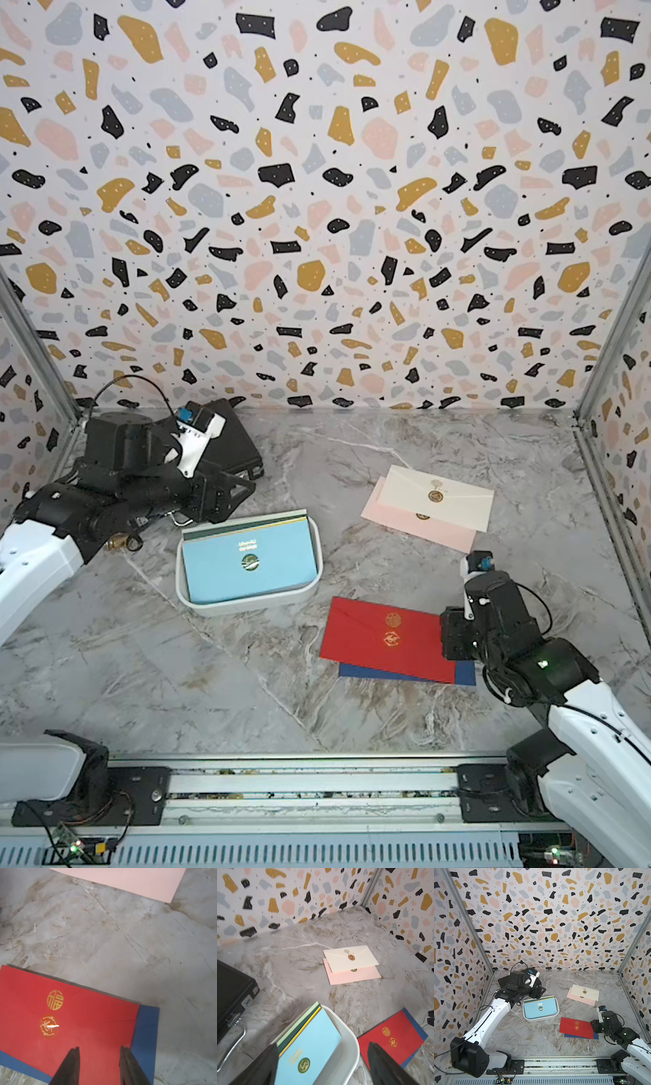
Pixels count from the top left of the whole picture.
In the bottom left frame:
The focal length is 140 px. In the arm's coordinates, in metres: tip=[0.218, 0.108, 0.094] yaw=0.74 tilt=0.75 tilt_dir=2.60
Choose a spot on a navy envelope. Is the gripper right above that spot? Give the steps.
Navy envelope: at (147, 1030)
Spot straight below the gripper: (117, 1036)
Gap right in the picture: about 0.035 m
Gap up in the picture: about 0.007 m
Picture right, in the arm's axes = (cos(yaw), sin(yaw)) = (cos(0.74), sin(0.74)) = (0.738, 0.674)
Picture up, in the arm's axes = (-sin(yaw), cos(yaw)) = (-0.674, 0.738)
Move = gap right * picture right + gap up * picture up = 0.035 * (0.738, 0.674) + 0.007 * (-0.674, 0.738) = (0.021, 0.029) m
Target = tip + move = (0.218, 0.108) + (0.021, 0.029) = (0.239, 0.137) m
Length of the move = sqrt(0.021^2 + 0.029^2) = 0.036 m
Lined up (within 0.02 m)? 0.036 >= 0.02, so no
